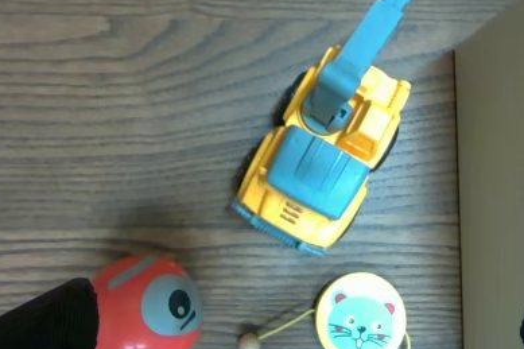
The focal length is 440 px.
How far off is the red ball from the fingertips in each gripper direction? Measure in meters. Answer: Left 0.068 m, down 0.074 m, forward 0.064 m
